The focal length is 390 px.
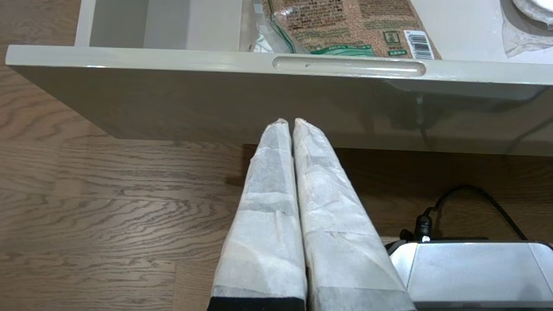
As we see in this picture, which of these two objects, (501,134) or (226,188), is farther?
(226,188)

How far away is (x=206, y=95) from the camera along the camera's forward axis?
1.182 feet

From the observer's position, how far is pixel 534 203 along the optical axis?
91.7cm

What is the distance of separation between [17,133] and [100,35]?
0.69m

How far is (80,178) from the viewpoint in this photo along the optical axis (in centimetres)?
89.0

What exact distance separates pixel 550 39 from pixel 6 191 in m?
1.11

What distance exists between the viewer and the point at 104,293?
835 millimetres

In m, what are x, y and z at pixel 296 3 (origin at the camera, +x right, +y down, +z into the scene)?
(0.024, -0.189, 0.482)

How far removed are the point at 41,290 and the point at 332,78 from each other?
848 millimetres

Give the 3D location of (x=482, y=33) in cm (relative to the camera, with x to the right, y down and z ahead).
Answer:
(29.6, -17.5, 56.9)

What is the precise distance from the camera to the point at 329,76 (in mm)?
316

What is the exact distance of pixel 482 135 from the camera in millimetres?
446

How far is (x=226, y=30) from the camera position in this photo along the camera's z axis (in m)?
0.55

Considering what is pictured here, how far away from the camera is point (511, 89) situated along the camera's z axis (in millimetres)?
331

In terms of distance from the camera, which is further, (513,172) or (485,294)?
(513,172)

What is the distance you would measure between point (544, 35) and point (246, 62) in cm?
49.2

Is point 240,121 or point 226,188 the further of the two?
point 226,188

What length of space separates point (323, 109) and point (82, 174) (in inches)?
28.47

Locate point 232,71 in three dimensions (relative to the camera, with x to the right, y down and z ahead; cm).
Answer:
(-3.6, -6.8, 31.1)

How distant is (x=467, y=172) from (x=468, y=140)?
0.51 m

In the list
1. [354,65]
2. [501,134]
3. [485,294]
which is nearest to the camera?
[354,65]

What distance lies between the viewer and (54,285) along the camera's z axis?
835mm

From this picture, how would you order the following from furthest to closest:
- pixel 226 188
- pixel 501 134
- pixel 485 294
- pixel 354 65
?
1. pixel 226 188
2. pixel 485 294
3. pixel 501 134
4. pixel 354 65
